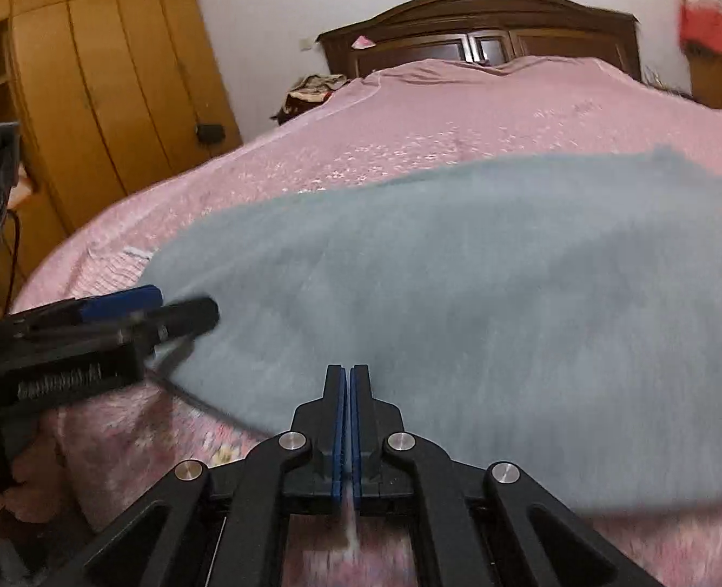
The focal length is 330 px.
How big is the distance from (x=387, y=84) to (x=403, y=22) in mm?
704

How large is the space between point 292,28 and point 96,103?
1486mm

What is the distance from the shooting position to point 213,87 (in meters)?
2.185

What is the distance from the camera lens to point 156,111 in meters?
1.708

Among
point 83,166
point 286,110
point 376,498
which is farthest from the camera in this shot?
point 286,110

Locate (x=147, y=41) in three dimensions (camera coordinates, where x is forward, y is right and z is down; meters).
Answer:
(1.472, -1.462, -1.748)

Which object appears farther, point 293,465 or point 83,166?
point 83,166

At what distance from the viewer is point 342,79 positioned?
1.855 meters

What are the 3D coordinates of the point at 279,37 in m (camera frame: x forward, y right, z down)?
(1.960, -0.607, -1.948)

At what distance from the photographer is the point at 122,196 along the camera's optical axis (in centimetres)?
157.1

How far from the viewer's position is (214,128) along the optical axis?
2.188 meters

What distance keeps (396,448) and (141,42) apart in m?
2.668

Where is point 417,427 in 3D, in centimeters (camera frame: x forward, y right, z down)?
(11.7, 2.1, 4.9)

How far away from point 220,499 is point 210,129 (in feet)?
8.838

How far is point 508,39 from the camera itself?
4.875 ft

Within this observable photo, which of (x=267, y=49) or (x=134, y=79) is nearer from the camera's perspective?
(x=134, y=79)

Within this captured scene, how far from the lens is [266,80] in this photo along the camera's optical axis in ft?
7.254

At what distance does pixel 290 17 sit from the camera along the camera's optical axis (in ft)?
6.027

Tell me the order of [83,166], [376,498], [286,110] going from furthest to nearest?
[286,110], [83,166], [376,498]

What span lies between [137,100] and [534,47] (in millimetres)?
2508

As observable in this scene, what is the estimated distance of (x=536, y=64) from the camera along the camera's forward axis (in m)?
1.279

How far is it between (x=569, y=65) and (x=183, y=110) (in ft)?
8.131

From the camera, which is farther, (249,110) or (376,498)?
(249,110)
